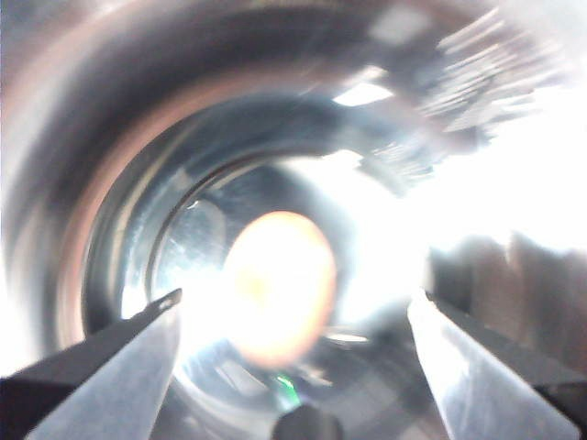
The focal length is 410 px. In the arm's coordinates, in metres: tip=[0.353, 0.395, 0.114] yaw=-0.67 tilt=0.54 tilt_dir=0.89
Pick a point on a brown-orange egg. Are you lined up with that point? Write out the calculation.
Brown-orange egg: at (280, 285)
Going straight down, the gripper lands at: (297, 294)
Error right in the image ≈ -0.009 m
Error up in the image ≈ 0.005 m
Image right, in the arm's axes = (cos(yaw), sin(yaw)) = (cos(-0.67), sin(-0.67)) = (0.784, -0.621)
Image up, in the arm's axes = (-sin(yaw), cos(yaw)) = (0.621, 0.784)
Move = error right * image right + error up * image up = -0.009 * (0.784, -0.621) + 0.005 * (0.621, 0.784) = (-0.004, 0.010) m
Target = tip + move = (0.353, 0.395) + (-0.004, 0.010) = (0.349, 0.405) m
Length of the move = sqrt((-0.004)^2 + 0.010^2) = 0.011 m
Lined up (within 0.02 m)? 0.011 < 0.02, so yes
